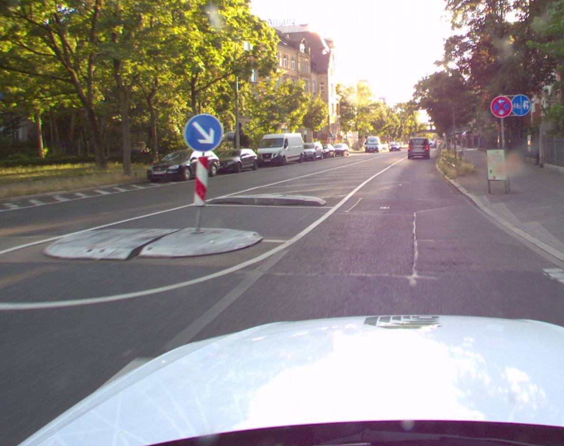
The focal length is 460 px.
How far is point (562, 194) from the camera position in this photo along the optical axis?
427 inches

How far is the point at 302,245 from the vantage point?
7555 millimetres

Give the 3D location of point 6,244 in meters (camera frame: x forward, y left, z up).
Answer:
(9.12, 4.32, -0.23)

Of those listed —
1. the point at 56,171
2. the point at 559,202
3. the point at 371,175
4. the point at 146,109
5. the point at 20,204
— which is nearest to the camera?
the point at 559,202

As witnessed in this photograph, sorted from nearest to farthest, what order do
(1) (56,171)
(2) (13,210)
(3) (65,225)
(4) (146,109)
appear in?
(3) (65,225)
(2) (13,210)
(1) (56,171)
(4) (146,109)

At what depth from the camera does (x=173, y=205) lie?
13.7 metres

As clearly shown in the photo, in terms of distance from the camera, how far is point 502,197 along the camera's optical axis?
11.5 m

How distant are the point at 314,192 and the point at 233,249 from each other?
322 inches

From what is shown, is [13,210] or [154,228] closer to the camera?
[154,228]

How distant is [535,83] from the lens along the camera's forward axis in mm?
25561

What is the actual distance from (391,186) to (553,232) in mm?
9206

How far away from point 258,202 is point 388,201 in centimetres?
349

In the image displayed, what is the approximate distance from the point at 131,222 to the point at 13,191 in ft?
32.4

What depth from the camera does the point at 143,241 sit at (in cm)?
767

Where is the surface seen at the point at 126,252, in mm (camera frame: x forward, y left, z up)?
(7251, 2010, -330)

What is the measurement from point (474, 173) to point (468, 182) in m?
3.00

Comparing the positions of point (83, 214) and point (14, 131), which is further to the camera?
point (14, 131)

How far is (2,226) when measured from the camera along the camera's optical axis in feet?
39.0

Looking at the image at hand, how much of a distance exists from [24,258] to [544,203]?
32.8ft

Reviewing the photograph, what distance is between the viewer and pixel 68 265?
7.27 meters

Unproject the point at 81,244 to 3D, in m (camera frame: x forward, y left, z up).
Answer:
(7.97, 2.83, -0.23)

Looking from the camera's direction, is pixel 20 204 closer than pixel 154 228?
No

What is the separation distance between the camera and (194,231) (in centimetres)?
940
